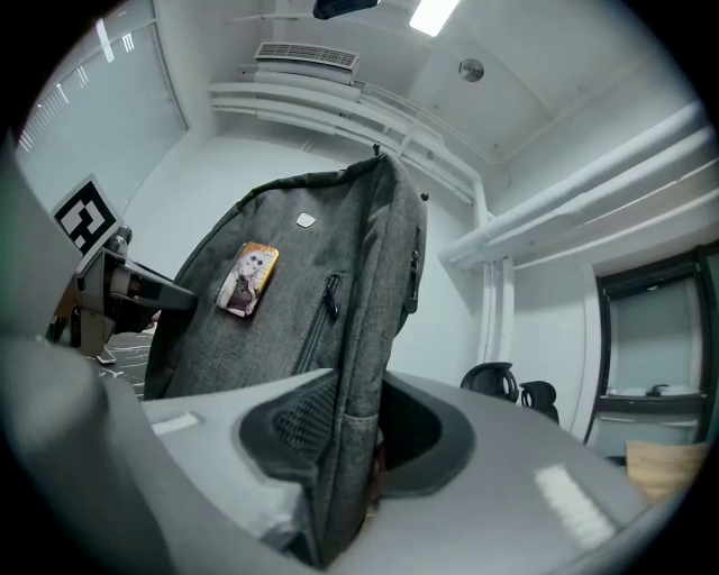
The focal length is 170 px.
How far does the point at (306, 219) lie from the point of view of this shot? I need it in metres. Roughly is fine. 0.19m.
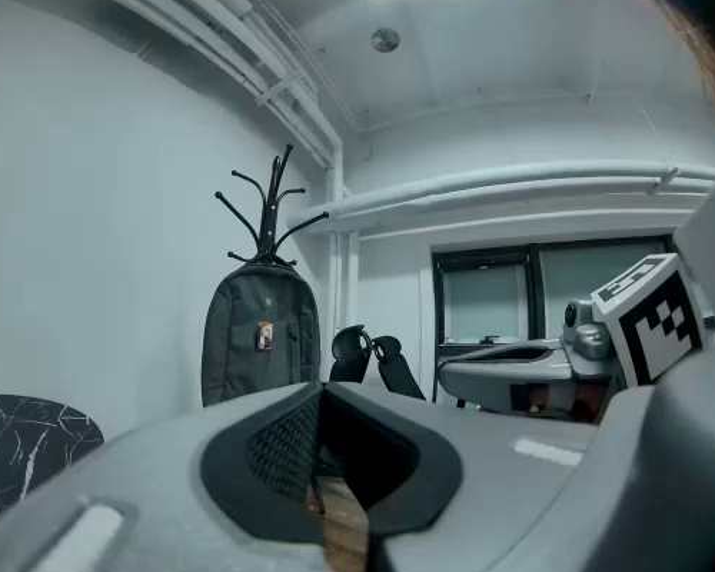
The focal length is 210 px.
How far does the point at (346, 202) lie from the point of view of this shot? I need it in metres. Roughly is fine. 1.56m.
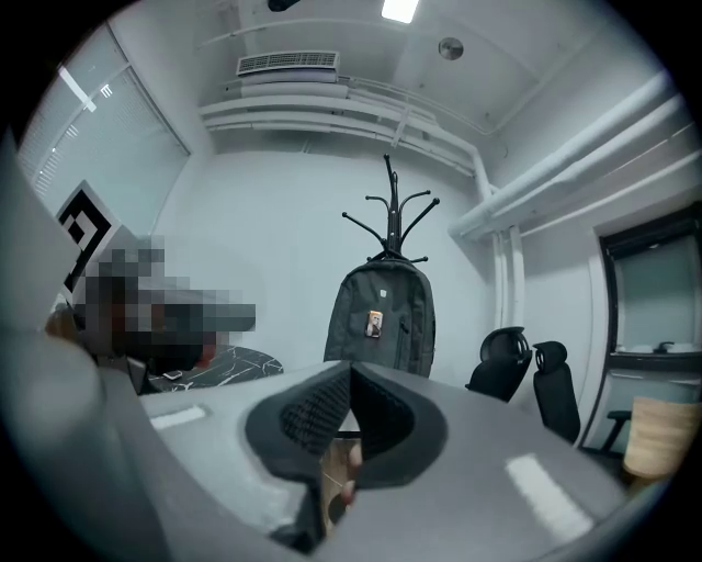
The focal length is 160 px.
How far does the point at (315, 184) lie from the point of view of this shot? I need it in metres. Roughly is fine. 1.33m.
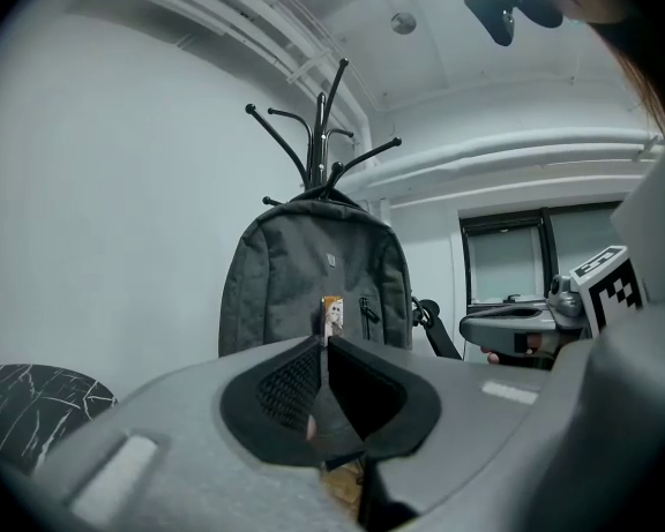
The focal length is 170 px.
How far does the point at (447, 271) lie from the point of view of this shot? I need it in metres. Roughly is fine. 1.36m.
